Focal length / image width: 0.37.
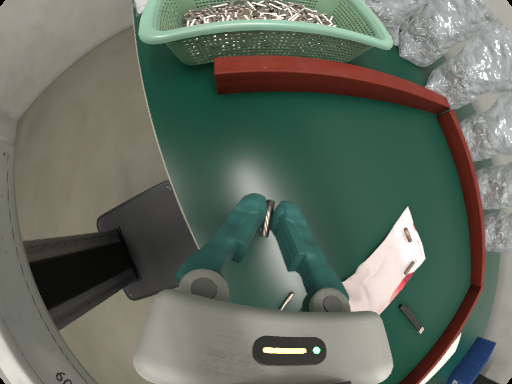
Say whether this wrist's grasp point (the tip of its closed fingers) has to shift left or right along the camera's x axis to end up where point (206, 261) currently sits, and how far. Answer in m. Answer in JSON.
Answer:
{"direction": "left", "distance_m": 0.028}

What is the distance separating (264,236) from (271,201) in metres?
0.022

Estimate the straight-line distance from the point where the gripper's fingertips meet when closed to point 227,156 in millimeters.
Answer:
91

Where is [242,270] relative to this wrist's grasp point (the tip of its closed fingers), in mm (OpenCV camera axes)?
(-22, 67, 57)

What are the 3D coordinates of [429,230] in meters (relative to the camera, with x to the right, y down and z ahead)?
(0.275, 0.061, 0.209)

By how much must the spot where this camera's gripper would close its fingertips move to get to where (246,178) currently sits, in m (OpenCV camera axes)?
(-0.018, -0.026, 0.067)

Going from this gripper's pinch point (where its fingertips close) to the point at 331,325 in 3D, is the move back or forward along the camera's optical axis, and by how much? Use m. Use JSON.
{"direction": "back", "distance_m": 0.081}

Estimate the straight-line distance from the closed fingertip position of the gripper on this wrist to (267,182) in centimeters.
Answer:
7.2

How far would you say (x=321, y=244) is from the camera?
0.190 meters

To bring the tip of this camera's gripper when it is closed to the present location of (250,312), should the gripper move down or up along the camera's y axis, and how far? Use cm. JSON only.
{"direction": "down", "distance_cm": 1.9}

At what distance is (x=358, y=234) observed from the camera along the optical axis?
0.195 m

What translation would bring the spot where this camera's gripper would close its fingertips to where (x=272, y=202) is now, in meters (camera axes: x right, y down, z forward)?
(0.002, -0.006, -0.004)

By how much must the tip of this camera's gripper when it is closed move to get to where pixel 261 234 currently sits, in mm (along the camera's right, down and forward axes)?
(-5, 14, -6)

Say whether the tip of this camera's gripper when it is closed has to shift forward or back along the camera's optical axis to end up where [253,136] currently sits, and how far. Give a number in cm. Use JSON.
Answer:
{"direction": "forward", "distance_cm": 7.2}

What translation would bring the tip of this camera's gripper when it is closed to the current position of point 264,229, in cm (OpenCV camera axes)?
(-0.3, 1.1, -0.6)

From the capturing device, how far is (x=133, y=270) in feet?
2.003

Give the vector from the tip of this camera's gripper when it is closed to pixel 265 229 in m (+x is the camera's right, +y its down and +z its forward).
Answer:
(-0.002, 0.011, -0.006)

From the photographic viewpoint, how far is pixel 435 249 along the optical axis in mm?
208
